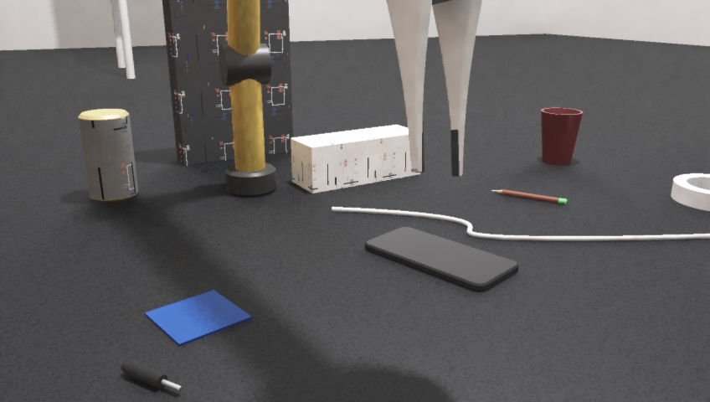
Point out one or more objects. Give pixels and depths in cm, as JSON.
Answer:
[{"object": "box", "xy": [351, 158], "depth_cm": 91.4}, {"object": "tile", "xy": [197, 316], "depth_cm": 54.8}]

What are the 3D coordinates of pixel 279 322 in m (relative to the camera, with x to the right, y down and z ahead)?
(-0.067, 0.108, 0.542)

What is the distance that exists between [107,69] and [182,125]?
1635 mm

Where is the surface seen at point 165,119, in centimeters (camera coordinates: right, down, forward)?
(-44.7, -19.2, 144.2)

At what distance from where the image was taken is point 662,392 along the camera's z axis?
0.446 meters

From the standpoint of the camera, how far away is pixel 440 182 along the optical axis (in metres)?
0.948

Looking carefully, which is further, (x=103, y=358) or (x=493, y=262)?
(x=493, y=262)

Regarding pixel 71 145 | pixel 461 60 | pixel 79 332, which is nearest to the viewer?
pixel 461 60

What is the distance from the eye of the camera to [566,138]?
3.364 ft

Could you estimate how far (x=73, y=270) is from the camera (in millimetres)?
647

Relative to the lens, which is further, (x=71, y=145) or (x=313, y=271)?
(x=71, y=145)

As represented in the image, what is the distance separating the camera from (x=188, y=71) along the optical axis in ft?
3.293

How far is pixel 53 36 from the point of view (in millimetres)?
3384

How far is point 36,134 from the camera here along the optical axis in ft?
4.216

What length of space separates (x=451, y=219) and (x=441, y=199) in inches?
3.60

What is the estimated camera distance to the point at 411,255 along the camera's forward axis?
66.1cm

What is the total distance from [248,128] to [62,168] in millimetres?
382

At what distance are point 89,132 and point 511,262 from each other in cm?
57.6
